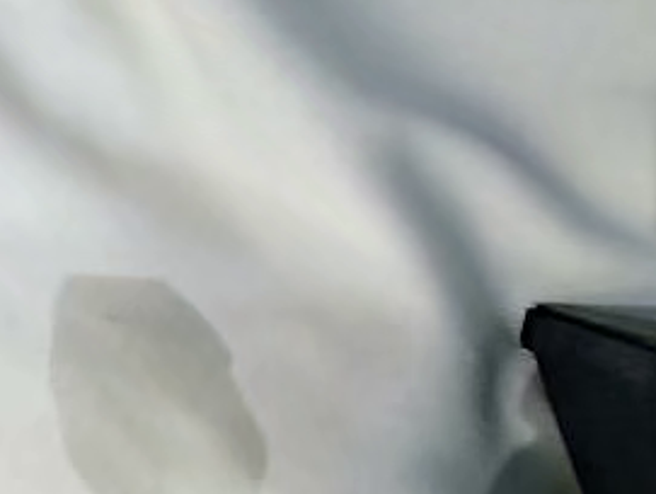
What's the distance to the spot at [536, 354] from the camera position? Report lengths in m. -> about 0.102 meters
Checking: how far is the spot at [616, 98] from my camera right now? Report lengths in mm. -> about 113 millimeters
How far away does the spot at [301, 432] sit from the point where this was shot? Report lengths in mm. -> about 109 millimeters
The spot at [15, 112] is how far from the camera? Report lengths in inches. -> about 5.7 inches
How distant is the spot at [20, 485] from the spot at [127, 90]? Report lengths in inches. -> about 3.0 inches
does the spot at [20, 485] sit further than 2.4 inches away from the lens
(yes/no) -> yes
